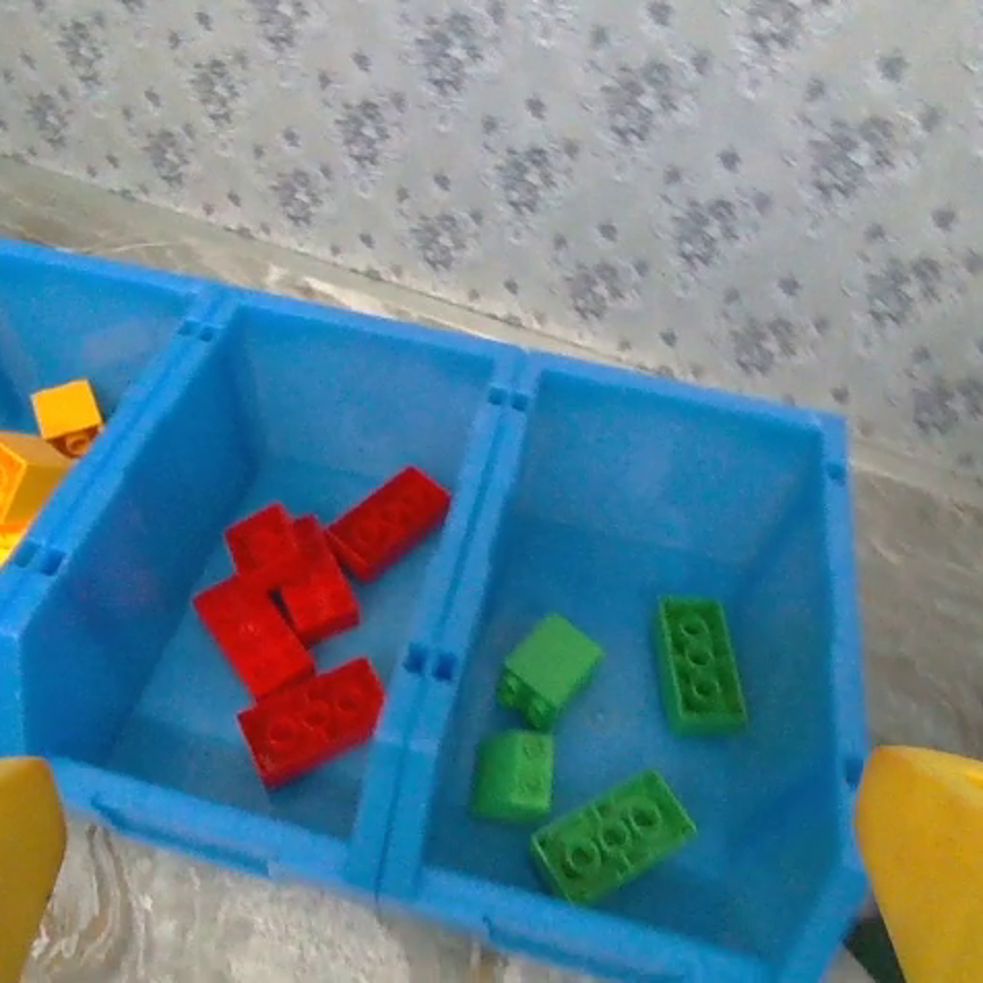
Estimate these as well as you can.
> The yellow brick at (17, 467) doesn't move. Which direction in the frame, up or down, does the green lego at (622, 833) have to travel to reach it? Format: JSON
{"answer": "up"}
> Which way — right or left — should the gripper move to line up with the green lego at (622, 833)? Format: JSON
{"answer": "right"}
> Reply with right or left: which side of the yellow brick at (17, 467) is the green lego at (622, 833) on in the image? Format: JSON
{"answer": "right"}
